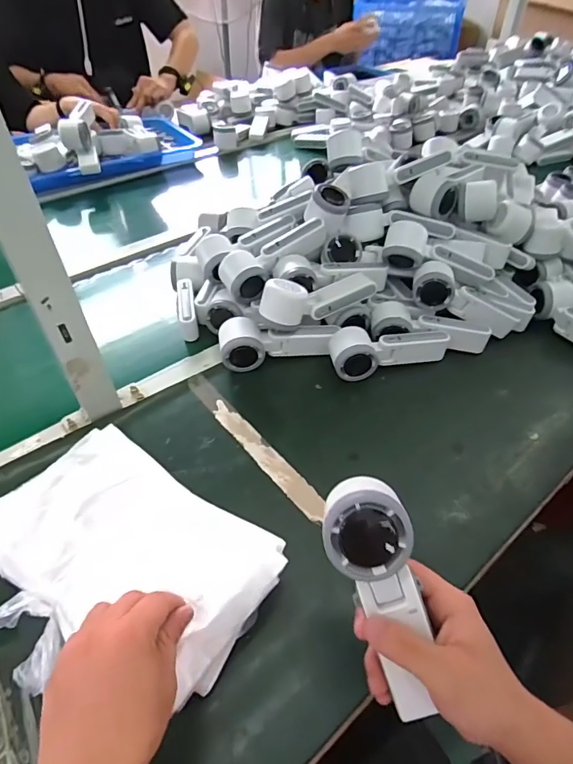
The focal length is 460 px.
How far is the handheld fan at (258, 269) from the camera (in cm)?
67.1
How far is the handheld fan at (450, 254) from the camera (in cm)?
68.9
